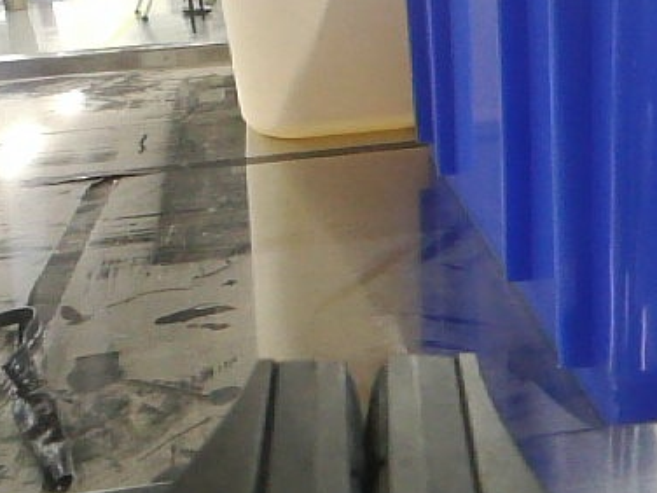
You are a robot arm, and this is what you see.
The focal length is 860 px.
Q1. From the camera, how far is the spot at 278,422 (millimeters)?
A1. around 98 millimeters

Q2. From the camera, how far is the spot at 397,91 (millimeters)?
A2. around 587 millimeters

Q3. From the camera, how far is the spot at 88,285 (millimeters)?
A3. around 412 millimeters

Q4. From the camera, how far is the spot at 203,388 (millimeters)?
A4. around 322 millimeters

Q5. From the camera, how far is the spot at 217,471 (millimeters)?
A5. around 89 millimeters

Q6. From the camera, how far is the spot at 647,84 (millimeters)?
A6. around 224 millimeters

